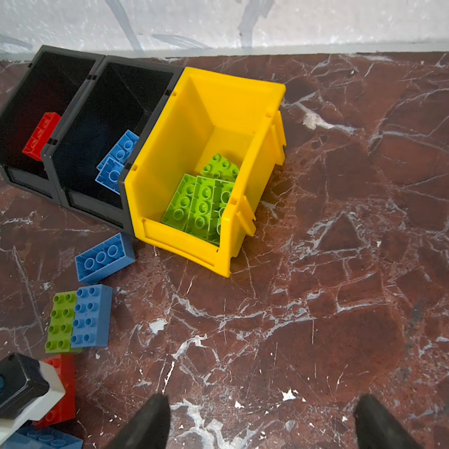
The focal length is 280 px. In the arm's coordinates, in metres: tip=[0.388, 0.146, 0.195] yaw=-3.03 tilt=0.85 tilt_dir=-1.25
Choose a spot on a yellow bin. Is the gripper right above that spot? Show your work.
Yellow bin: pixel (216, 102)
Where the gripper would land: (304, 376)
Gap right in the picture ≈ -0.083 m
Gap up in the picture ≈ 0.272 m
Picture right, in the arm's axes = (cos(yaw), sin(yaw)) = (cos(-3.03), sin(-3.03)) = (-0.994, -0.111)
Picture up, in the arm's axes = (-sin(yaw), cos(yaw)) = (0.111, -0.994)
Move = gap right * picture right + gap up * picture up = -0.083 * (-0.994, -0.111) + 0.272 * (0.111, -0.994) = (0.113, -0.261) m
Goal = tip + move = (0.388, 0.146) + (0.113, -0.261) = (0.501, -0.115) m
Length of the move = sqrt(0.113^2 + (-0.261)^2) = 0.284 m
Lined up (within 0.02 m)? 0.284 >= 0.02, so no
